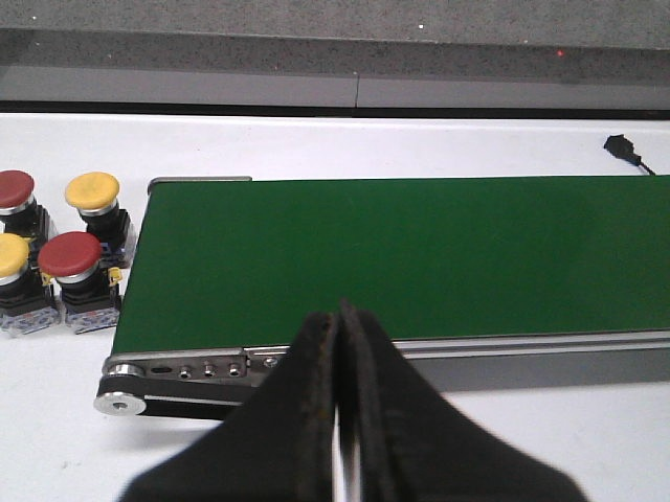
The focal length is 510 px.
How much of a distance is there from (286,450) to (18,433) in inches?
13.77

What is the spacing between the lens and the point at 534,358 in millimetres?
388

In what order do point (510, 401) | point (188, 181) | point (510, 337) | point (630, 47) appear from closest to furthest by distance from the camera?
1. point (510, 337)
2. point (510, 401)
3. point (188, 181)
4. point (630, 47)

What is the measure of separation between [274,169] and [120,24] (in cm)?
20.5

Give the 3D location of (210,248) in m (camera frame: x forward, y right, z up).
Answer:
(0.358, -0.087, -0.014)

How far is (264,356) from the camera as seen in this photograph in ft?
1.007

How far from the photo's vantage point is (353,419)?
9.8 centimetres

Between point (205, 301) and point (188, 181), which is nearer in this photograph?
point (205, 301)

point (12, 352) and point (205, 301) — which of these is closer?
point (205, 301)

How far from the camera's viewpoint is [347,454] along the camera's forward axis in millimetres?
107

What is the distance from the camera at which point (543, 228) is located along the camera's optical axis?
387 mm

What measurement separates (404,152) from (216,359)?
329 mm

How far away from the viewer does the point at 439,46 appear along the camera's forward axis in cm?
52.9

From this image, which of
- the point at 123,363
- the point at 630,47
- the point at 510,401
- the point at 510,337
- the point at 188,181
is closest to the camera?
the point at 123,363

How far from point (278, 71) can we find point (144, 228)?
0.829 ft

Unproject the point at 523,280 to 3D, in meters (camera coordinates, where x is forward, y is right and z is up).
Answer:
(0.352, 0.128, -0.036)

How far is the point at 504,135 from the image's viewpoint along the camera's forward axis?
581 mm

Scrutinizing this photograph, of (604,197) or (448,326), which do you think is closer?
(448,326)

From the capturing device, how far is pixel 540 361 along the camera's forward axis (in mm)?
387

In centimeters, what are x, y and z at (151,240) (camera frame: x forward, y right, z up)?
(36.1, -12.9, -0.9)

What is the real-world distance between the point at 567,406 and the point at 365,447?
347 millimetres

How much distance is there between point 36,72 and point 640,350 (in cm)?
59.9

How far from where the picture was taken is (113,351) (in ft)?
0.983
